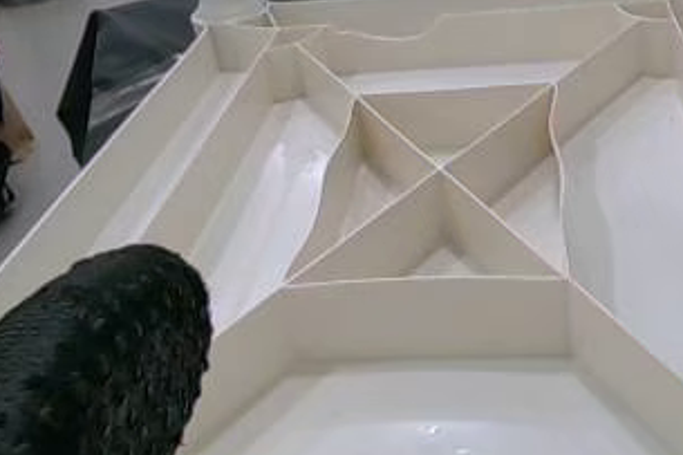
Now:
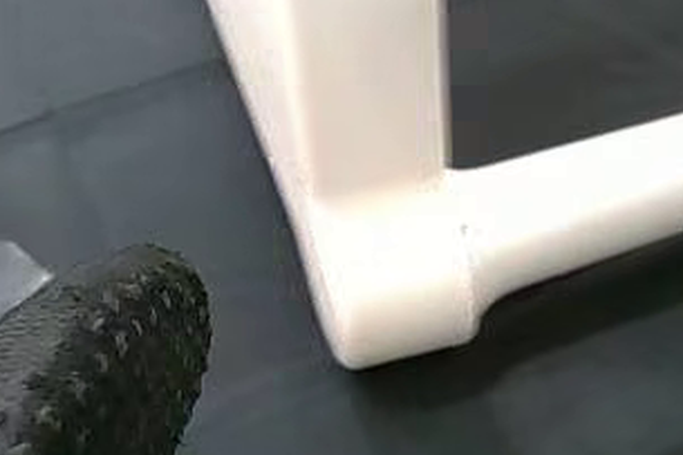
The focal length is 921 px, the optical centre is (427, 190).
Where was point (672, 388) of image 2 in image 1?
out of view
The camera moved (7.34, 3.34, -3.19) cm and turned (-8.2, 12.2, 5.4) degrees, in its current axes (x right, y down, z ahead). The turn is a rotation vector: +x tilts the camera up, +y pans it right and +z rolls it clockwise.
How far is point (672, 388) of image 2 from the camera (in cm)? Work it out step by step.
Same point in image 1: out of view, so can't triangulate
Estimated depth ≈ 22.9 cm
